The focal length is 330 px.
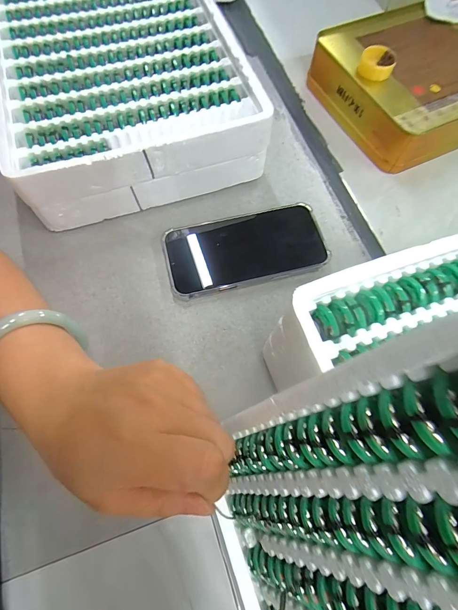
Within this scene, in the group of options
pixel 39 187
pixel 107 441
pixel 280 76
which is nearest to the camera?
pixel 107 441

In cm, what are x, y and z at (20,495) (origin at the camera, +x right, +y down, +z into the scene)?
(-16.2, 14.9, 25.4)

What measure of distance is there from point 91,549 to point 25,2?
0.57m

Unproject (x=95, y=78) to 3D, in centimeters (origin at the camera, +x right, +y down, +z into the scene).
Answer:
(-13.8, -23.5, 33.8)

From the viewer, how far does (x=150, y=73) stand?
341 mm

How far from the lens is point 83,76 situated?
0.34 metres

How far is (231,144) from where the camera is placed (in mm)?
315

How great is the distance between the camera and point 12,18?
0.37 m

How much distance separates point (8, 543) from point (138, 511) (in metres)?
0.17

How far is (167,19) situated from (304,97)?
0.634 feet

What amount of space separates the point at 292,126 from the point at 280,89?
75 mm

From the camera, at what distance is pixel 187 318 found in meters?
0.32

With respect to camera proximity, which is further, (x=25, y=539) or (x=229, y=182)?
(x=229, y=182)

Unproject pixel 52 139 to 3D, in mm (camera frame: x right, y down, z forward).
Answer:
(-163, -152, 300)

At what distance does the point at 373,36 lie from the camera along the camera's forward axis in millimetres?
424

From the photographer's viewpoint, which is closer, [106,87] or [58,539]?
[58,539]

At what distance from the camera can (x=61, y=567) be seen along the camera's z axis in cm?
24.1

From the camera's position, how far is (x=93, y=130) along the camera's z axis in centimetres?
30.6

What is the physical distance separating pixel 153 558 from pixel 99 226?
1.011 ft

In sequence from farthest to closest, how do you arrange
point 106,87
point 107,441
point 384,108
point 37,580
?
point 384,108 → point 106,87 → point 37,580 → point 107,441

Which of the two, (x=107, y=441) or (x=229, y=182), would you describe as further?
(x=229, y=182)

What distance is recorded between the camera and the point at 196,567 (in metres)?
0.24

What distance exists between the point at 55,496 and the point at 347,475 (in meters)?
0.24
